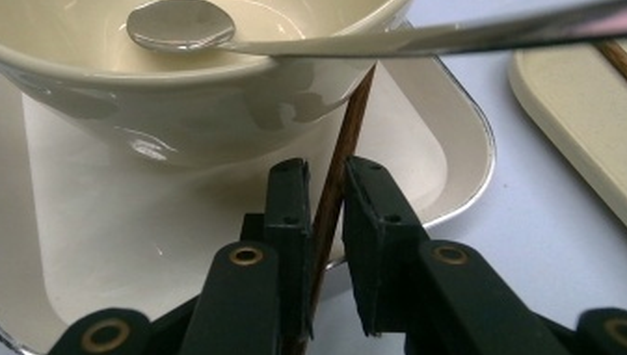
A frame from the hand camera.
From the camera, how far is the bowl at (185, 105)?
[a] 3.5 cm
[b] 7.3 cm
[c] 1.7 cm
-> b
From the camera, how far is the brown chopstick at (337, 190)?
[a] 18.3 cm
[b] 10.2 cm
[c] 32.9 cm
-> b
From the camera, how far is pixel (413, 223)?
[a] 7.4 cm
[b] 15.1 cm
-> a
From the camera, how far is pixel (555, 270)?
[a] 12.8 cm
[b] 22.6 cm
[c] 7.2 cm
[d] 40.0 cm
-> a
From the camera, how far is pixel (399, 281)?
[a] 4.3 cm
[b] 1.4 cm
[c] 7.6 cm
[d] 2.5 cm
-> c
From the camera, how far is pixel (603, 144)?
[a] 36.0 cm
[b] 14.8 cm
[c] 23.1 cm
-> b
